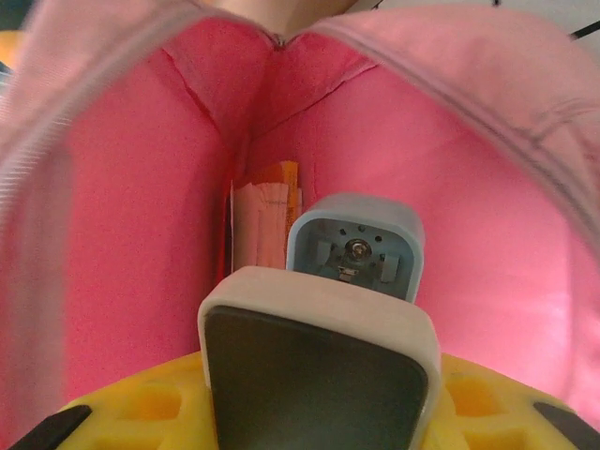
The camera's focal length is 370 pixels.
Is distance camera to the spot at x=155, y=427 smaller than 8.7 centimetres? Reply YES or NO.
YES
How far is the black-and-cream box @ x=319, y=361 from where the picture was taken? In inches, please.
Approx. 2.4 inches
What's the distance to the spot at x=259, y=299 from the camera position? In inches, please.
Approx. 2.5 inches
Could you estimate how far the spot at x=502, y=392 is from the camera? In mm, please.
Approx. 65 millimetres
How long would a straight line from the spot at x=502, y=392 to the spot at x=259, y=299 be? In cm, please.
Approx. 4.6 centimetres
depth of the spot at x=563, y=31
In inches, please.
Approx. 6.8 inches
